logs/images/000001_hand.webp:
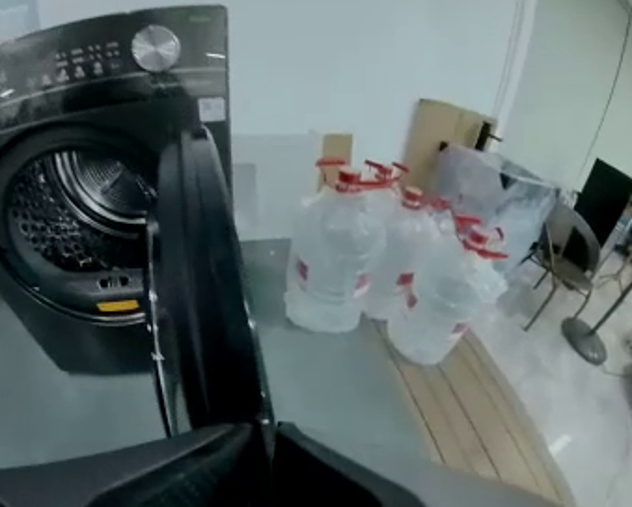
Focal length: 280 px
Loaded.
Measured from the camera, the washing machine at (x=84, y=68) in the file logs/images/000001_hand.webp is 29 cm away.
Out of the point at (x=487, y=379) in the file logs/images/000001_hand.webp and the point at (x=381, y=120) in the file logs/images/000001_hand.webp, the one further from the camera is the point at (x=381, y=120) in the file logs/images/000001_hand.webp.
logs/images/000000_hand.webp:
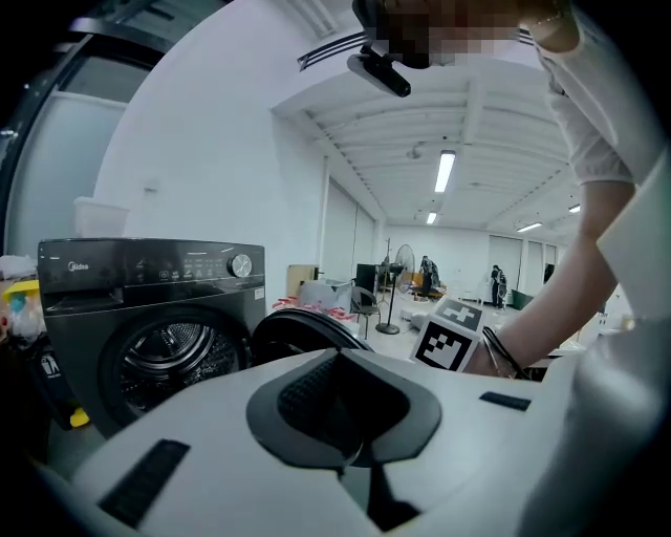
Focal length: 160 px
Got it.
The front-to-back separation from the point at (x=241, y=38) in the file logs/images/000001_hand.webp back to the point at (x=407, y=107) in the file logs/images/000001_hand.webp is 38 cm.
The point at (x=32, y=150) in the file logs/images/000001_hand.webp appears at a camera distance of 32 cm.
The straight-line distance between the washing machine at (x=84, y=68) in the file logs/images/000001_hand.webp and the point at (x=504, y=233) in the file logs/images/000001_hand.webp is 168 cm.
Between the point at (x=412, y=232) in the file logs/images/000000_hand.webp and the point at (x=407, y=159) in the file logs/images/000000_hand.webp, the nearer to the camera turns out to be the point at (x=407, y=159) in the file logs/images/000000_hand.webp.
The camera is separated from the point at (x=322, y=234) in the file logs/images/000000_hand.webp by 230 cm.
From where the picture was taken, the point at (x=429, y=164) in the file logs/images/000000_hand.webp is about 234 cm away.
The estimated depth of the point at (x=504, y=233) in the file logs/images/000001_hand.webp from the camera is 135 cm.
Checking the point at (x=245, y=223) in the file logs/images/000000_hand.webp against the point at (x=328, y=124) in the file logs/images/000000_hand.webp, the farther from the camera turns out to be the point at (x=328, y=124) in the file logs/images/000000_hand.webp.
